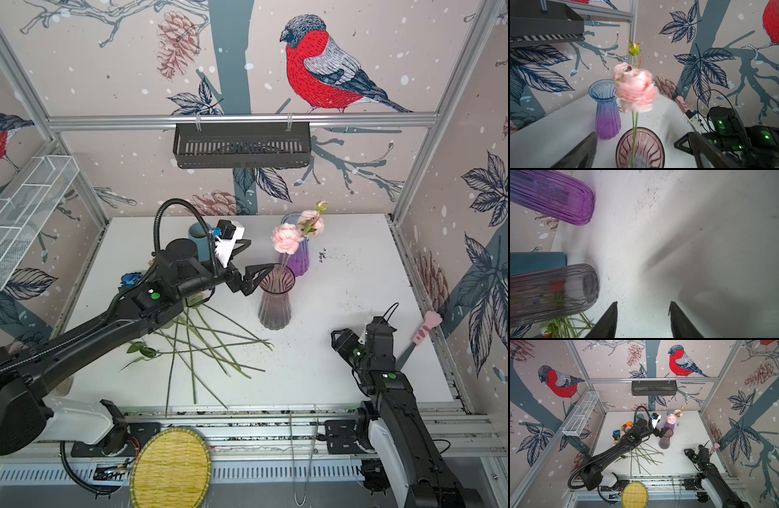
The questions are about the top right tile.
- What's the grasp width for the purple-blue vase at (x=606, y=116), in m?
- Around 0.077 m.
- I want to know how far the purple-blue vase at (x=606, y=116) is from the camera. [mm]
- Around 344 mm.
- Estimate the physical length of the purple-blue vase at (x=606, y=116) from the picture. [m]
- Around 0.233 m.
